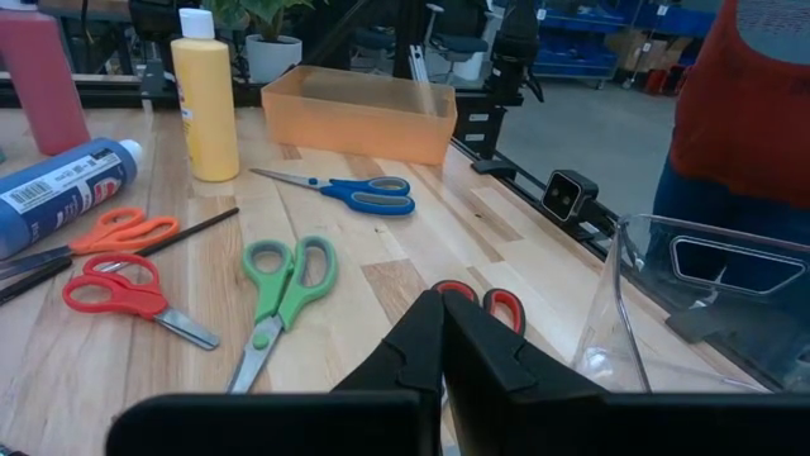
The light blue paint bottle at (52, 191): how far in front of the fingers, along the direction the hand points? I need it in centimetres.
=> 21.3 centimetres
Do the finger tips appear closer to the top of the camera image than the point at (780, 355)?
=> yes
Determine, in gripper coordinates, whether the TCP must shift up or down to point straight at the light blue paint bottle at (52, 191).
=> down
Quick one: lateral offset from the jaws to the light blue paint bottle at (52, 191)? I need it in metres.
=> left by 0.290 metres
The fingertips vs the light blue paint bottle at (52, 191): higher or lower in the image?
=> lower
